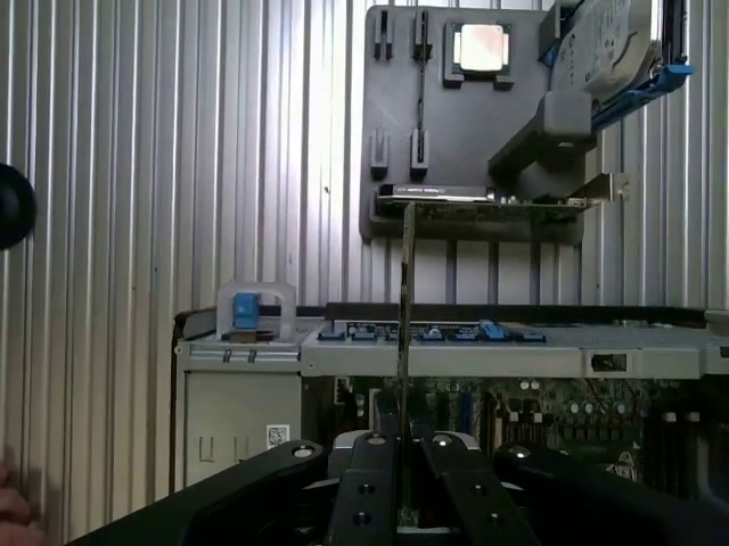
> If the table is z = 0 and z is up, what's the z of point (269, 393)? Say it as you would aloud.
six inches
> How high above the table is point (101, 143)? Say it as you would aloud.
zero inches
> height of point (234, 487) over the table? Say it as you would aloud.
thirteen inches
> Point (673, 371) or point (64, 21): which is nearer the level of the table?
point (64, 21)
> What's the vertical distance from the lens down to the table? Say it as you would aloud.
sixteen inches
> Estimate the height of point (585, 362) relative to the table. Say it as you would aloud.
seven inches
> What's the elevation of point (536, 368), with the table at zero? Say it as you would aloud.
seven inches
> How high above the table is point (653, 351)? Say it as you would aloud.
seven inches
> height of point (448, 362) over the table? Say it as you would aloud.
seven inches
